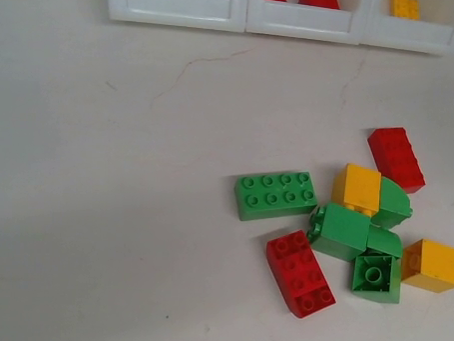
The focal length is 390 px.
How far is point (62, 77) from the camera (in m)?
0.332
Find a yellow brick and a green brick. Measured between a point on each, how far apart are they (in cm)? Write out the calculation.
Yellow brick: at (357, 184), depth ≈ 32.8 cm
Green brick: at (270, 195), depth ≈ 31.4 cm
Difference across the image ≈ 7.3 cm
Depth difference = 32.8 - 31.4 = 1.4 cm
Distance = √(difference across the image² + depth difference²) = √(7.3² + 1.4²) = 7.4 cm
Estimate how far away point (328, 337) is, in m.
0.308
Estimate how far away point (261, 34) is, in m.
0.404
